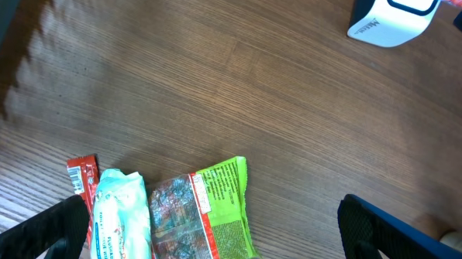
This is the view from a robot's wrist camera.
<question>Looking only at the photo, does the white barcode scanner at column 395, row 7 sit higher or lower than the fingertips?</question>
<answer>Higher</answer>
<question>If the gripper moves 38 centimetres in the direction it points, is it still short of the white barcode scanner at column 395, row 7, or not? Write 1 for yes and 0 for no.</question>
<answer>0</answer>
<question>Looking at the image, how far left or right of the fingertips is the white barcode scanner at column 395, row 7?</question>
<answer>Right by 9.2 inches</answer>
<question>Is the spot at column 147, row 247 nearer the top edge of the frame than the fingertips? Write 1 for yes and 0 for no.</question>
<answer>0</answer>
